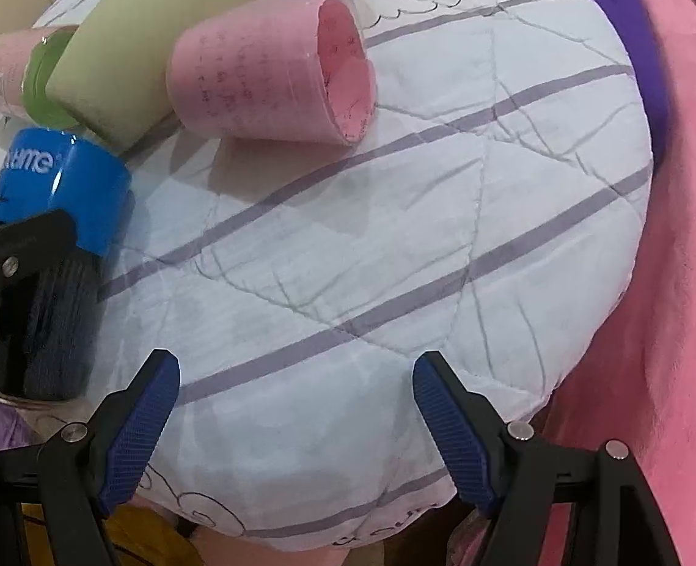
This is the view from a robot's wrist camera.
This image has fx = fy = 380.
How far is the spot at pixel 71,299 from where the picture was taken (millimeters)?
115 millimeters.
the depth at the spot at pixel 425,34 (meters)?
0.161 meters.
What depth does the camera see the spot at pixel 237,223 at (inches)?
5.7 inches.
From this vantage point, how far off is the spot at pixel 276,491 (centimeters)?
12.1 centimeters.
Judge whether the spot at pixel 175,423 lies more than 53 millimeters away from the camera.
Yep.
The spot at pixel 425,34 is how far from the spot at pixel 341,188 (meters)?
0.103 meters.
